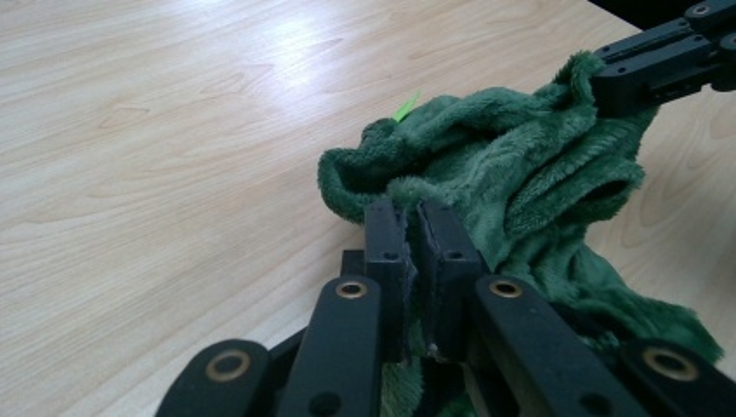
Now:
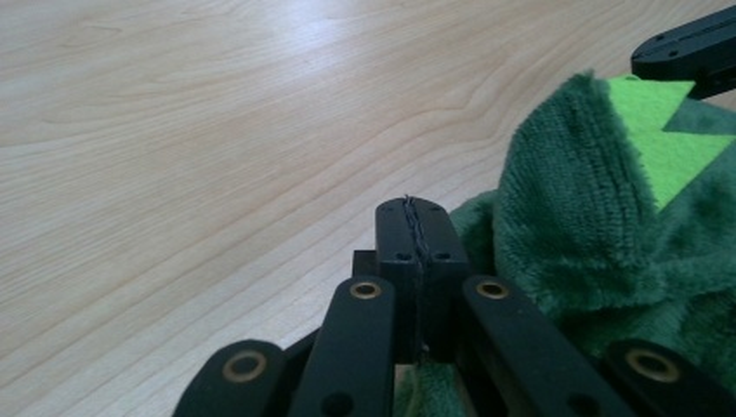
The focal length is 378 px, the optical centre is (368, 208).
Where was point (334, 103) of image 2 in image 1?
hidden
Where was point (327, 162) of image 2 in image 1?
[331, 223]
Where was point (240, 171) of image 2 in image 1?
[258, 234]
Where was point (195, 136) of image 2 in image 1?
[218, 204]
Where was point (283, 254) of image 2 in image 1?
[299, 307]
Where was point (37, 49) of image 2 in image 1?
[79, 131]
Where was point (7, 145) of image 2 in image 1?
[60, 218]
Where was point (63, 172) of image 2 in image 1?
[108, 241]
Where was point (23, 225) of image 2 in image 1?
[78, 289]
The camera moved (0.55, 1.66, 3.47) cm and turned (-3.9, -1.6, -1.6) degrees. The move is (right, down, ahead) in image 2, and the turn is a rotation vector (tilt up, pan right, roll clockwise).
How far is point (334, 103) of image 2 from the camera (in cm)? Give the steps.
In image 1: hidden, so can't triangulate
Estimated depth ≈ 21.3 cm
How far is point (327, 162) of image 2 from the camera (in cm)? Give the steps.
In image 1: (331, 223)
Lens distortion: small
With the camera's turn undone = (331, 223) rotated by (3.9, 1.6, 1.6) degrees = (342, 196)
Disparity in y = 196 - 162 = 34 px
Pixels from centre = 196 - 208 = -12 px
Depth = (focal length × move down - pixels from centre × move ahead) / disparity = (378 × 1.66 - (-12) × 3.47) / 34 = (627.48 - (-41.64)) / 34 = 669.12 / 34 = 19.7 cm
